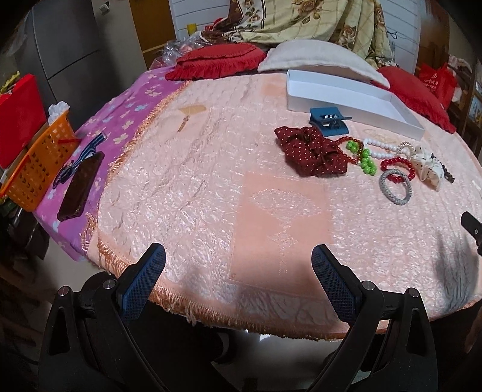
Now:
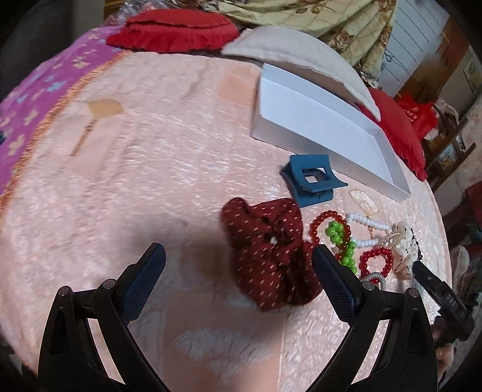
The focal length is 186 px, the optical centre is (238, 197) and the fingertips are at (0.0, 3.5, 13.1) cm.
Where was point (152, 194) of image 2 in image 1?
[236, 134]
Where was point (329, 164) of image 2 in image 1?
[339, 112]
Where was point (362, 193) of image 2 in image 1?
[377, 131]
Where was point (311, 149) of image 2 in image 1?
[326, 107]
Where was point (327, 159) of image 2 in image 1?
[337, 109]
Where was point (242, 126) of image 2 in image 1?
[281, 106]
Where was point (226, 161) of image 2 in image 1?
[274, 120]
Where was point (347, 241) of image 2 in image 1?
[361, 148]
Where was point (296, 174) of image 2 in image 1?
[316, 117]
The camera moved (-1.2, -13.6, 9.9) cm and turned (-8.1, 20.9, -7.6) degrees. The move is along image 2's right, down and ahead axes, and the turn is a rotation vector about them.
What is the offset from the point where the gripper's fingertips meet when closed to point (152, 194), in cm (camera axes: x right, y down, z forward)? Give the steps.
Match in image 1: (236, 134)
Lens distortion: small
With the camera's turn undone = (236, 134) rotated by (8.1, -20.9, 7.6) degrees = (174, 93)
Disparity in y = 93 - 194 = -101 px
Pixels from centre = 93 - 197 = -104 px
Depth = (focal length · move down - pixels from centre · move ahead) / disparity = (186 · (-13.6) - (-104) · 9.9) / (-101) = (-2529.6 - (-1029.6)) / (-101) = -1500 / (-101) = 14.9 cm
Right of the camera ≈ -7.5 cm
Down from the camera ≈ -0.3 cm
Offset = (right, down, depth) - fingertips = (-7.5, -0.3, 14.9) - (0.0, 3.5, 13.1) = (-7.5, -3.8, 1.8) cm
Would the fingertips close on that exact spot? no
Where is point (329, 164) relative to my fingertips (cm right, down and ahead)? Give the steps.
Match in image 1: (339, 112)
Lens distortion: too large to triangulate
Depth by eye ≈ 19.9 cm
Right of the camera ≈ 10.7 cm
Down from the camera ≈ -3.9 cm
Offset = (right, down, depth) - fingertips = (10.7, -3.9, 19.9) - (0.0, 3.5, 13.1) = (10.7, -7.4, 6.8) cm
Would the fingertips close on that exact spot? no
